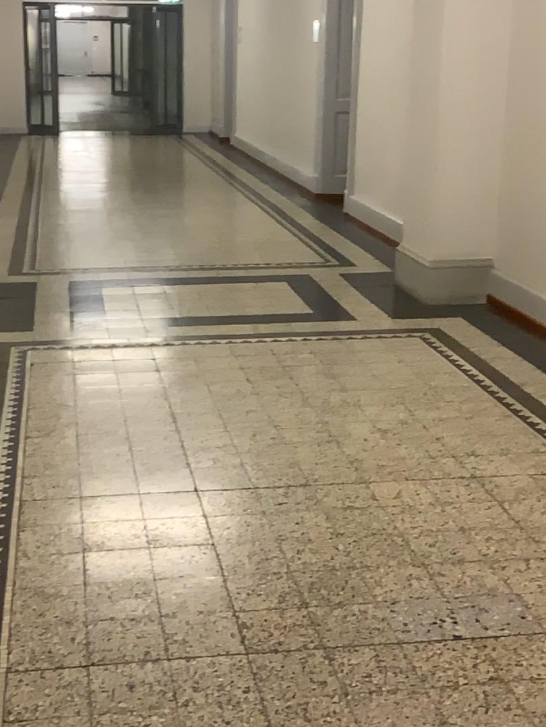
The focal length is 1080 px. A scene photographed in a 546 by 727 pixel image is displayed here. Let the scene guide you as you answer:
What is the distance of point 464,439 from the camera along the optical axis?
169 inches

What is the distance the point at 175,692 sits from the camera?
2646 millimetres

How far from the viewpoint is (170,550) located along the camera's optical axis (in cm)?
334

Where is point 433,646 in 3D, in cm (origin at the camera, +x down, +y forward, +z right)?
(72, 288, 41)

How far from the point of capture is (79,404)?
4502 millimetres

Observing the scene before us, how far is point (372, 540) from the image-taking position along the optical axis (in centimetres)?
346

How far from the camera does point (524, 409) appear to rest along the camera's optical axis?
463 cm

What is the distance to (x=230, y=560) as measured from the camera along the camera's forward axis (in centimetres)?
329

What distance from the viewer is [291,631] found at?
2.93 meters

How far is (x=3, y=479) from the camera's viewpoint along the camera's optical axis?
12.4ft
